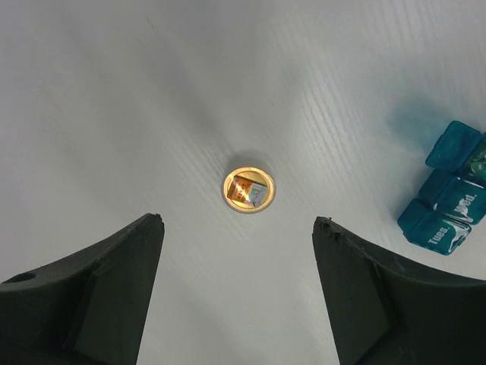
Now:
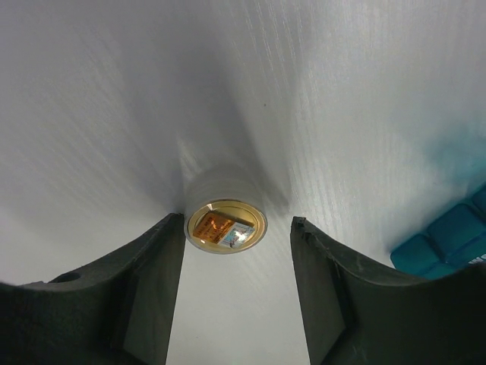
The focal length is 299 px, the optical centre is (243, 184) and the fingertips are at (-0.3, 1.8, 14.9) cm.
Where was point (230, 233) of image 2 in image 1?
[251, 192]
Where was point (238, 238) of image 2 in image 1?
[257, 197]
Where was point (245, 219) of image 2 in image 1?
[260, 180]
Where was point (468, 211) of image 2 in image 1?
[444, 171]
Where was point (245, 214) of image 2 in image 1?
[260, 177]
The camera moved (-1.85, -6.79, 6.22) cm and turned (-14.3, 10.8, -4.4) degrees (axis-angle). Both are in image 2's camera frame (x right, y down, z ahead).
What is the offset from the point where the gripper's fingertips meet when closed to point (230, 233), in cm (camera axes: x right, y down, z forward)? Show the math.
In image 1: (251, 192)
Lens distortion: small
With the camera's turn undone = (251, 192) rotated by (14.3, -10.8, 4.4) degrees = (196, 114)
Disparity in y = 114 − 233 = -119 px
Pixels from centre = 114 − 184 = -70 px
Depth = (focal length × move down − pixels from centre × move ahead) / disparity = (299 × (-6.79) − (-70) × 6.22) / (-119) = (-2030.21 − (-435.4)) / (-119) = -1594.81 / (-119) = 13.4 cm
Right of the camera = (x − centre x) × depth / focal length = (230 − 243) × 13.4 / 299 = -0.6 cm
Down from the camera = (y − centre y) × depth / focal length = (233 − 184) × 13.4 / 299 = 2.2 cm
From the fingertips = (right, down, depth) − fingertips = (-0.6, 2.2, 13.4) − (-0.3, 1.8, 14.9) = (-0.3, 0.4, -1.5) cm
Between the fingers? yes
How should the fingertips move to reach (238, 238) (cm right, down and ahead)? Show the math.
In image 1: (257, 197)
Lens distortion: small
With the camera's turn undone = (257, 197) rotated by (14.3, -10.8, 4.4) degrees = (202, 120)
Disparity in y = 120 − 238 = -118 px
Pixels from centre = 120 − 184 = -64 px
Depth = (focal length × move down − pixels from centre × move ahead) / disparity = (299 × (-6.79) − (-64) × 6.22) / (-118) = (-2030.21 − (-398.08)) / (-118) = -1632.13 / (-118) = 13.8 cm
Right of the camera = (x − centre x) × depth / focal length = (238 − 243) × 13.8 / 299 = -0.2 cm
Down from the camera = (y − centre y) × depth / focal length = (238 − 184) × 13.8 / 299 = 2.5 cm
From the fingertips = (right, down, depth) − fingertips = (-0.2, 2.5, 13.8) − (-0.3, 1.8, 14.9) = (0.1, 0.7, -1.1) cm
Between the fingers? yes
